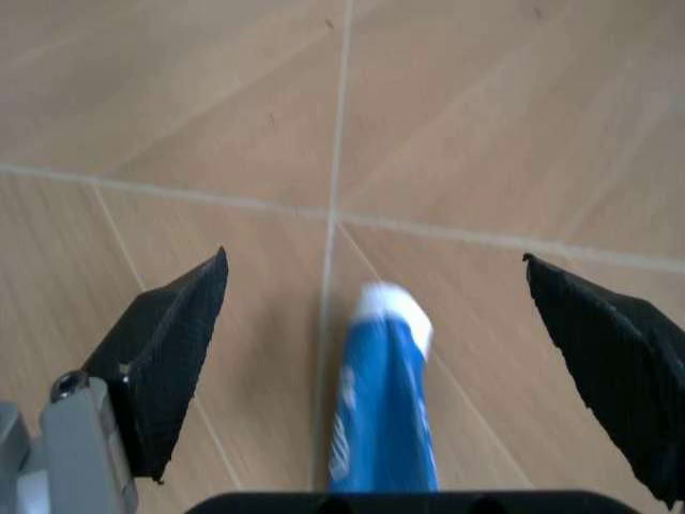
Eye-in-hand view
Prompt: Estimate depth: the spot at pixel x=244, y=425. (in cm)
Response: 24.2

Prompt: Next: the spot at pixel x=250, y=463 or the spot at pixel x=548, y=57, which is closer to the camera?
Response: spot at pixel x=250, y=463

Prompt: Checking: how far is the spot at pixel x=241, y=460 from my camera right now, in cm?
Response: 23.4

